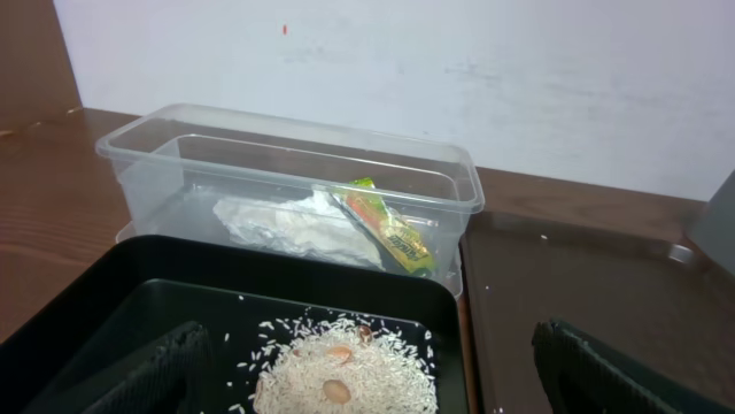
the black tray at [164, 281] horizontal offset from tool tip ... left: 7 inches
the black tray along-axis offset from the jaw tips ... 7 inches
